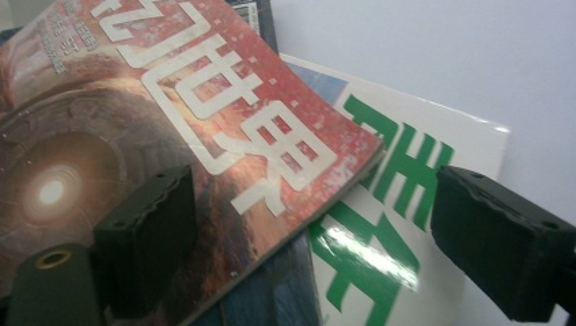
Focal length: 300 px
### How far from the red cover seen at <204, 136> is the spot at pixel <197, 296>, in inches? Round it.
2

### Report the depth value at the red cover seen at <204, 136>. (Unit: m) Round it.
0.10

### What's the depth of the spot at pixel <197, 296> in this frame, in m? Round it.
0.09

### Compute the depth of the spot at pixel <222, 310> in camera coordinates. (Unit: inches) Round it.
4

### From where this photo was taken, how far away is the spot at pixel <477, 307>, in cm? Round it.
11

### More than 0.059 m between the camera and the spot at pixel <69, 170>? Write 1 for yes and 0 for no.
1

